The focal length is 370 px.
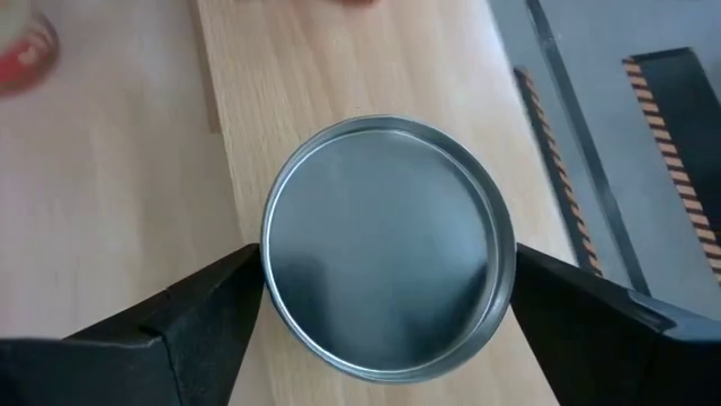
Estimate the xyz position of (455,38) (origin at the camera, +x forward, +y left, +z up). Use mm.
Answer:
(253, -66, 112)

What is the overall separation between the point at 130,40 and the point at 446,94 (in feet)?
0.681

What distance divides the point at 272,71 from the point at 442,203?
15.1cm

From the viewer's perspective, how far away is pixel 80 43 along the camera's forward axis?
0.227 metres

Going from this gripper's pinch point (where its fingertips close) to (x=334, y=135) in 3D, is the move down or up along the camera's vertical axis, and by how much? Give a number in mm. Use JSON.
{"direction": "up", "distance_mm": 36}

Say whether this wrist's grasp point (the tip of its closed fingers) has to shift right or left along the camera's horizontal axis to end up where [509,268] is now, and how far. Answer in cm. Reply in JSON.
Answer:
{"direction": "right", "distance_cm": 3.0}

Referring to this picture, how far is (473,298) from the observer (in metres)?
0.097

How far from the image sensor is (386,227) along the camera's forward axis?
0.326ft

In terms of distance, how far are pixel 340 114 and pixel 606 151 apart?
1598mm

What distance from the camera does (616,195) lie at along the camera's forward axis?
4.667 ft

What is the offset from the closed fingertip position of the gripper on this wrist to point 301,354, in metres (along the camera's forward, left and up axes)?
(0.071, 0.039, -0.056)

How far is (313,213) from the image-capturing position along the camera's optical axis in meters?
0.098

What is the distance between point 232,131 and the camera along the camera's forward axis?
0.652 ft

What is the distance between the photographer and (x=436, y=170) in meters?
0.104

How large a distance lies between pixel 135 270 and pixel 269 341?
93 mm

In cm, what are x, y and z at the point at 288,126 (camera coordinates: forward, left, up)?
(20.7, 3.9, 4.2)

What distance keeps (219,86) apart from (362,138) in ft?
0.439

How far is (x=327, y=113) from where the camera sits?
215mm

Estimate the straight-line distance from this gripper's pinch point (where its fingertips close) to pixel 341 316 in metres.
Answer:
0.025

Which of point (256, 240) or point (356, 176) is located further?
point (256, 240)

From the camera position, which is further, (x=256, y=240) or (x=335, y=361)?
(x=256, y=240)

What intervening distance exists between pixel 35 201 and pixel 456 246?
0.755 ft

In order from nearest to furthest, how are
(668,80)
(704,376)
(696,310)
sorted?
1. (704,376)
2. (696,310)
3. (668,80)

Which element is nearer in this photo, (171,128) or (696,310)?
(171,128)

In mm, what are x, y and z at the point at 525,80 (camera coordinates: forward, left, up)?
(1422, -644, 467)

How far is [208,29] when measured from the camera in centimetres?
20.7

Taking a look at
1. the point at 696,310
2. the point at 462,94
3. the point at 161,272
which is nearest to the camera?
the point at 161,272
